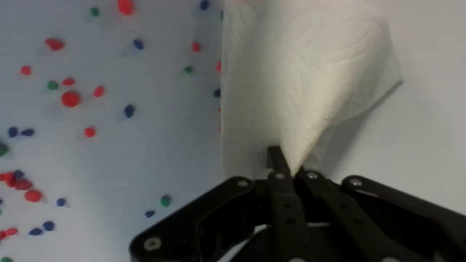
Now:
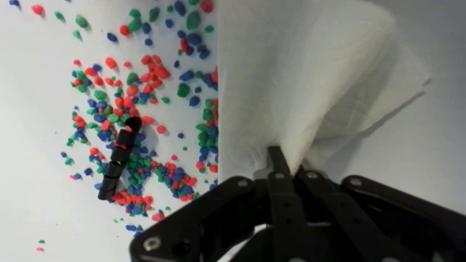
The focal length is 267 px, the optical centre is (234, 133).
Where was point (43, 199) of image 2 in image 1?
out of view
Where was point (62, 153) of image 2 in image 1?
out of view
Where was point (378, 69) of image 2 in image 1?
[25, 164]
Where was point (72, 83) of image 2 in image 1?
out of view
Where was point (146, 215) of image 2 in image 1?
out of view
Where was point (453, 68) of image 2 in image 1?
[86, 168]
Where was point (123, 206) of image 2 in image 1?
out of view
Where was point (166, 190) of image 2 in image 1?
out of view
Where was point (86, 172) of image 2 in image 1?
out of view
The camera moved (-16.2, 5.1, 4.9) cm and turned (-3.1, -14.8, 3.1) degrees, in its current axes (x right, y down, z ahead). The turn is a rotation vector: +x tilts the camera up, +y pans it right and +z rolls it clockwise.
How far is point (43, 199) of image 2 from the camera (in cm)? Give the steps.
Same point in image 1: out of view, so can't triangulate
Depth by eye ≈ 23.0 cm
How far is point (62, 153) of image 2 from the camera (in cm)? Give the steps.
Same point in image 1: out of view, so can't triangulate
Depth by eye ≈ 20.6 cm
